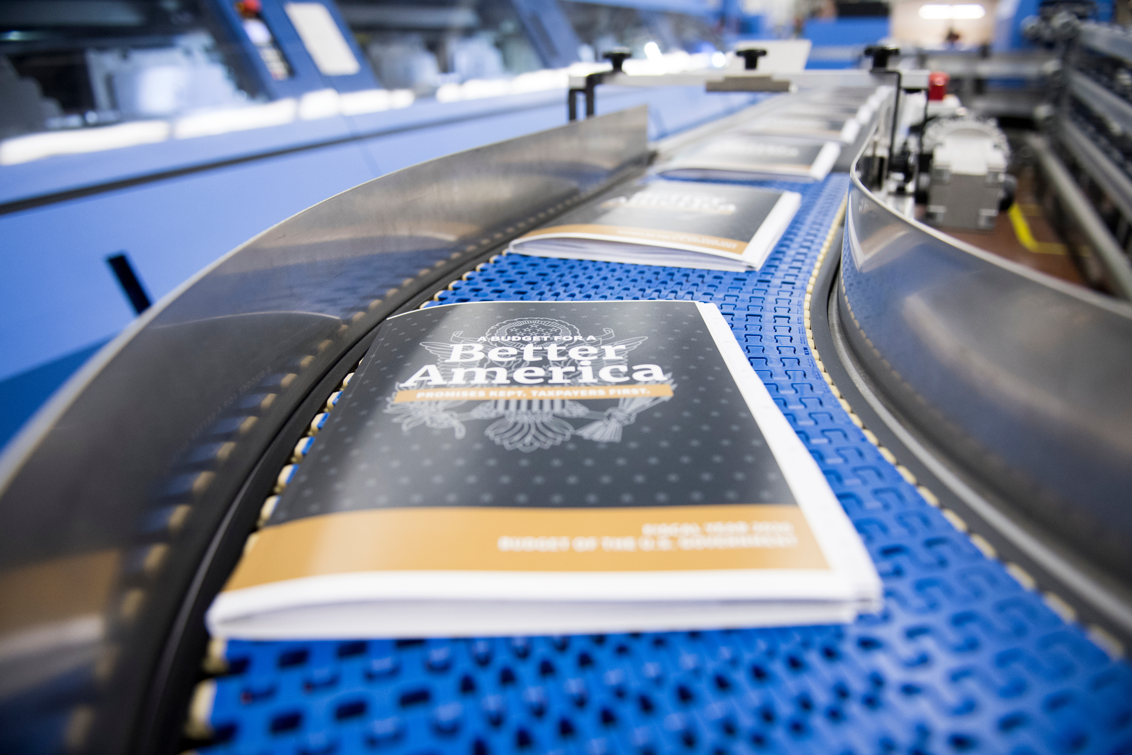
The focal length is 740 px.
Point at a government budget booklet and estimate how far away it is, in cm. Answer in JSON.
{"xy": [551, 487], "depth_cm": 30.4}
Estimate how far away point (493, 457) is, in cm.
32.3
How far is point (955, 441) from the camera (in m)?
0.343
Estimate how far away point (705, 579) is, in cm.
26.3
